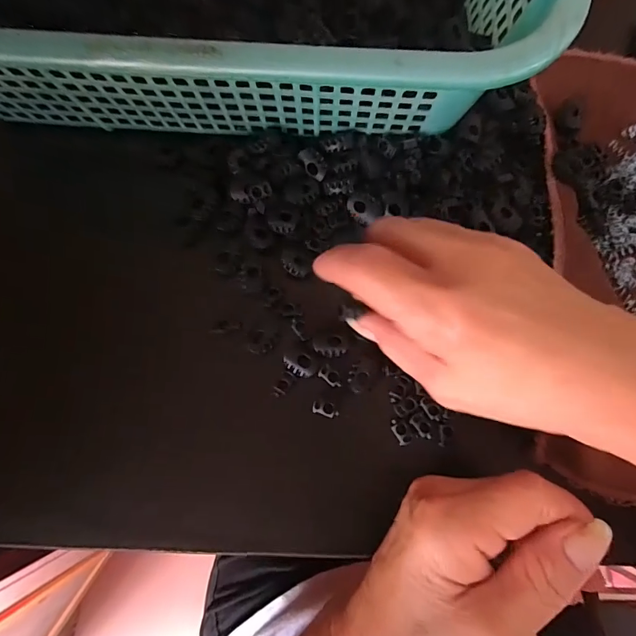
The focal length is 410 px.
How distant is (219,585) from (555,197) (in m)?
0.447

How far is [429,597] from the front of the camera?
6.51 inches

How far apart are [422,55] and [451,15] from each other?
115mm

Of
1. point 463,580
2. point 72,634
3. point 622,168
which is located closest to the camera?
point 463,580

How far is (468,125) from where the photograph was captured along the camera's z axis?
259mm

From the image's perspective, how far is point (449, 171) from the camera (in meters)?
0.258

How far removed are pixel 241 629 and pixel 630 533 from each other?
0.318 m

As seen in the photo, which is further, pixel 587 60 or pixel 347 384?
pixel 587 60

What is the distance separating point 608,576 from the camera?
801 mm

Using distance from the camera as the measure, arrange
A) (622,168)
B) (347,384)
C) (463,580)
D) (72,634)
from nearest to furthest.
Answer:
(463,580)
(347,384)
(622,168)
(72,634)

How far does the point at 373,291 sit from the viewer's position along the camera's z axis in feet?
0.537

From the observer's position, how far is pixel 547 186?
26.2 centimetres

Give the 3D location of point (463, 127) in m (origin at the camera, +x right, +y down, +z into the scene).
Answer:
(0.091, -0.119, 0.259)

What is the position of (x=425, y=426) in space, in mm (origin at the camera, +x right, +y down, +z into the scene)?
(62, 63, 238)

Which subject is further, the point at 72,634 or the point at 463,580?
the point at 72,634

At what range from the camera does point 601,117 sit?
27.7 cm

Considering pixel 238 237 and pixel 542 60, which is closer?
pixel 542 60

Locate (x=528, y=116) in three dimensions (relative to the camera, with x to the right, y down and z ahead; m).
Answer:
(0.139, -0.133, 0.273)

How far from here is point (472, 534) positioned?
163mm

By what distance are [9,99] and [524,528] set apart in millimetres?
345

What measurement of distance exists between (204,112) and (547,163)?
21.7cm

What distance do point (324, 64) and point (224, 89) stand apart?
66mm

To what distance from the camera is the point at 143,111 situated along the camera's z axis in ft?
0.815
